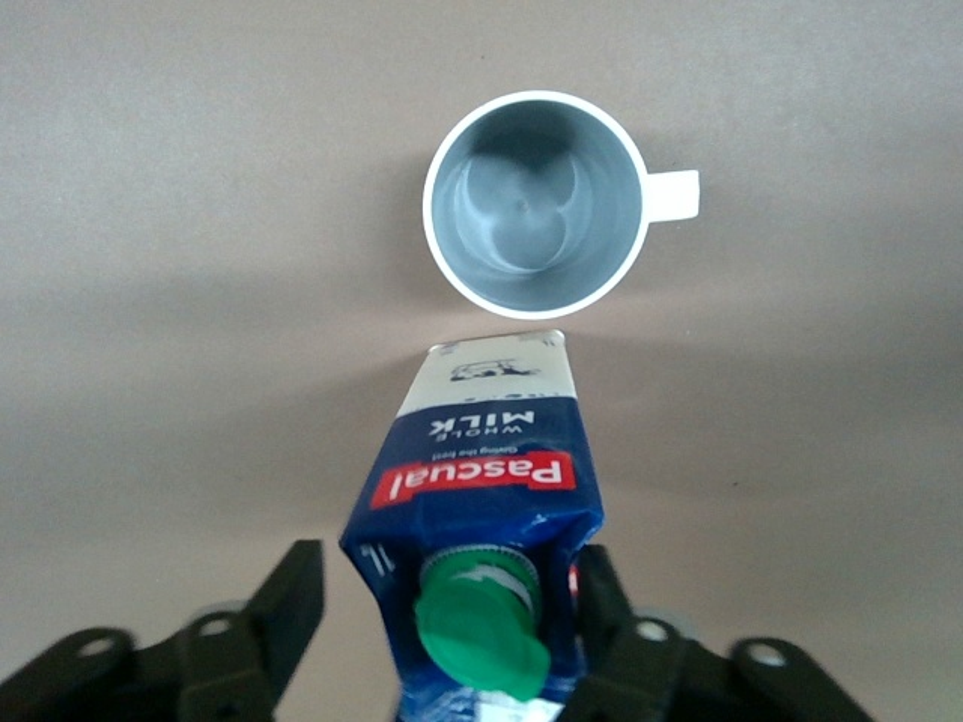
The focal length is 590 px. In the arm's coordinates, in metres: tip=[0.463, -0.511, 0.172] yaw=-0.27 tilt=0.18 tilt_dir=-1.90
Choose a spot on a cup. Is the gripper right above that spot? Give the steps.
Cup: pixel (537, 202)
Spot straight below the gripper: (449, 587)
Gap right in the image ~ 0.037 m
Gap up in the image ~ 0.107 m
Image right, in the arm's axes = (cos(yaw), sin(yaw)) = (cos(-0.27), sin(-0.27)) = (0.964, -0.267)
Image up, in the arm's axes = (-sin(yaw), cos(yaw)) = (0.267, 0.964)
Move = gap right * image right + gap up * image up = 0.037 * (0.964, -0.267) + 0.107 * (0.267, 0.964) = (0.064, 0.093) m
Goal = tip + move = (0.463, -0.511) + (0.064, 0.093) = (0.527, -0.418) m
Length of the move = sqrt(0.064**2 + 0.093**2) = 0.113 m
Lined up (within 0.02 m)? 0.113 >= 0.02, so no
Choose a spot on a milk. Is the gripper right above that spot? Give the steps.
Milk: pixel (482, 497)
Spot straight below the gripper: (449, 587)
Gap right in the image ~ 0.010 m
Gap up in the image ~ 0.036 m
Image right, in the arm's axes = (cos(yaw), sin(yaw)) = (cos(-0.27), sin(-0.27)) = (0.964, -0.267)
Image up, in the arm's axes = (-sin(yaw), cos(yaw)) = (0.267, 0.964)
Move = gap right * image right + gap up * image up = 0.010 * (0.964, -0.267) + 0.036 * (0.267, 0.964) = (0.019, 0.032) m
Goal = tip + move = (0.463, -0.511) + (0.019, 0.032) = (0.482, -0.479) m
Length of the move = sqrt(0.019**2 + 0.032**2) = 0.037 m
Lined up (within 0.02 m)? 0.037 >= 0.02, so no
